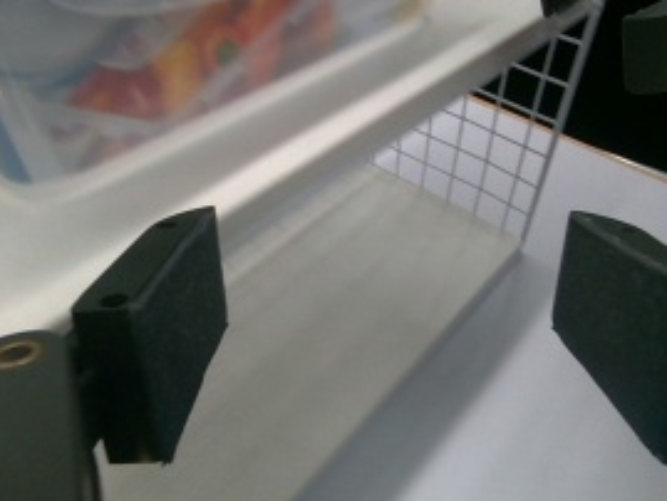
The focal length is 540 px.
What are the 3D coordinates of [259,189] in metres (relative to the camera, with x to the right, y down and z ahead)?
(-0.020, -0.017, 0.150)

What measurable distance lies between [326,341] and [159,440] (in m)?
0.261

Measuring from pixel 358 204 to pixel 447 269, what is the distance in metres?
0.096

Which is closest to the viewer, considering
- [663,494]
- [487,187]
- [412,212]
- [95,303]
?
[95,303]

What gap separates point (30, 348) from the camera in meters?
0.071

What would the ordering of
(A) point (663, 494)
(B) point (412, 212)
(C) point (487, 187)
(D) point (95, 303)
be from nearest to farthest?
(D) point (95, 303) → (A) point (663, 494) → (B) point (412, 212) → (C) point (487, 187)

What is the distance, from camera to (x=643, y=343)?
8.2 centimetres

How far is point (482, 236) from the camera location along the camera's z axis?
40.7 centimetres

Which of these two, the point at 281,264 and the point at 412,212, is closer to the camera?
the point at 281,264

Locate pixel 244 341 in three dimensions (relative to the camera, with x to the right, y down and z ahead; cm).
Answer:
(-5.6, 5.7, 33.8)

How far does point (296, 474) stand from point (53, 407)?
0.777 ft

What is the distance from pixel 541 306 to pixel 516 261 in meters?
0.045

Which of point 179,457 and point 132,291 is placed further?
point 179,457

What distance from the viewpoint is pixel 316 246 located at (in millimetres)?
400

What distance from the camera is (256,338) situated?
34.0 cm

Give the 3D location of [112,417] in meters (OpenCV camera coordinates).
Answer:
(-0.032, 0.024, 0.077)

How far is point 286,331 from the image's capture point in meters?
0.344

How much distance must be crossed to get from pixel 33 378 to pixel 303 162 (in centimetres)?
10.6

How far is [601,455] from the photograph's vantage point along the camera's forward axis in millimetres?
297

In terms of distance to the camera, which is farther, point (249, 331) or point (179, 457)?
point (249, 331)

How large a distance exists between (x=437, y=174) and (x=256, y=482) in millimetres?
312

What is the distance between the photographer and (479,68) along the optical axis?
0.209 meters

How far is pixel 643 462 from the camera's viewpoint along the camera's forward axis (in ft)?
0.963
